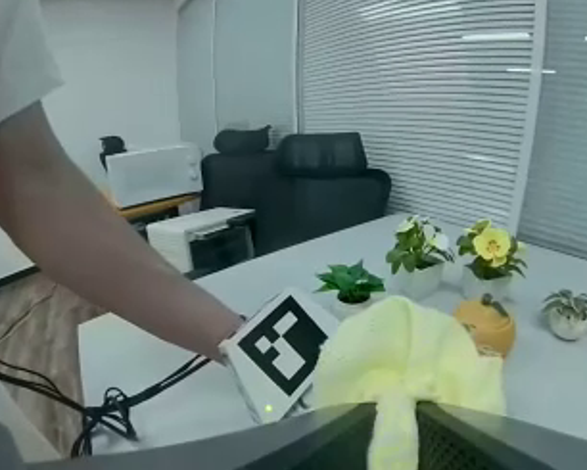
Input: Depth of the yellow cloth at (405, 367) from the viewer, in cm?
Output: 10.1 cm.
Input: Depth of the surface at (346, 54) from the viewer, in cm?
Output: 111.3 cm.
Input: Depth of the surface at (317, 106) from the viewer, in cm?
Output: 132.6 cm.
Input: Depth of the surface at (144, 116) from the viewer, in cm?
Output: 301.5 cm.
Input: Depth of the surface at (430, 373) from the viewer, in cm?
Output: 9.7 cm.
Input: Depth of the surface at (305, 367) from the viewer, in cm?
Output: 19.8 cm.
